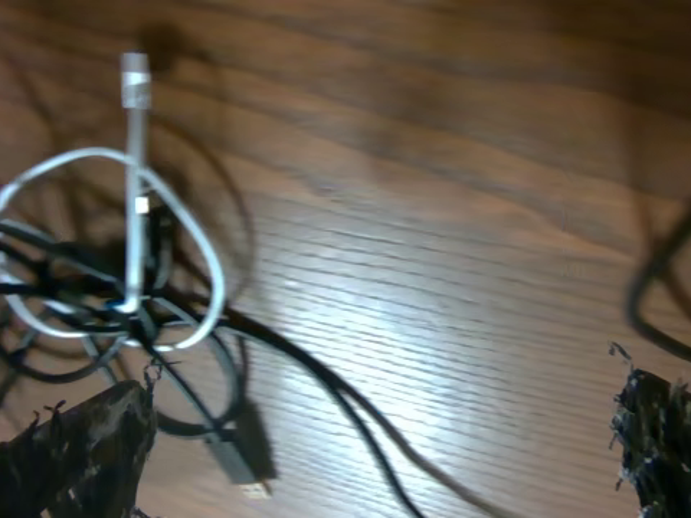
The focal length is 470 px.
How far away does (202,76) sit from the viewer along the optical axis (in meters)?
0.17

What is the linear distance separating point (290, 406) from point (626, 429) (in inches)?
5.57

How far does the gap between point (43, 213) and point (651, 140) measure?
23.5 centimetres

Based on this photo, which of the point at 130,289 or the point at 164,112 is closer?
the point at 164,112

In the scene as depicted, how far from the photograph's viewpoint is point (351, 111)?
16.0 cm

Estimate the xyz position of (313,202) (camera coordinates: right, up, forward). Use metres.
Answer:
(-0.012, 0.021, 0.173)

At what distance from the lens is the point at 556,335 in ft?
0.53

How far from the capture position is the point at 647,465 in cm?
8.2

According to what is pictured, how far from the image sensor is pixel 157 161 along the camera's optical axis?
185mm

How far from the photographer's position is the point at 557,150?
146 millimetres

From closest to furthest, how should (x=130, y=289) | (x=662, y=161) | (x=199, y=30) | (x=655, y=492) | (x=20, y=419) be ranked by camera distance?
(x=655, y=492), (x=662, y=161), (x=199, y=30), (x=130, y=289), (x=20, y=419)

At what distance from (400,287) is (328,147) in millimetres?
57

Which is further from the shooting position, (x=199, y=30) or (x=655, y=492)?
(x=199, y=30)

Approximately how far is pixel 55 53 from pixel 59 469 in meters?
0.17

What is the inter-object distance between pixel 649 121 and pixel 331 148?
0.10 metres

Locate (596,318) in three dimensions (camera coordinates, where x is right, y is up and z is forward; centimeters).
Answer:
(8.8, -2.1, 15.7)

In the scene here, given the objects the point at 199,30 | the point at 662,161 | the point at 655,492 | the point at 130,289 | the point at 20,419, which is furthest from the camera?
the point at 20,419

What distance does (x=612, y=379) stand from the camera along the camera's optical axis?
16.2cm

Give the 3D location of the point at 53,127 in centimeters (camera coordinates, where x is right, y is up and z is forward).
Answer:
(-11.7, 5.3, 19.4)

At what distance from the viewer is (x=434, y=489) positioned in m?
0.20

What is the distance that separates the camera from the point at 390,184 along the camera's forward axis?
164mm

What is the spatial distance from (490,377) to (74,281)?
0.587 feet
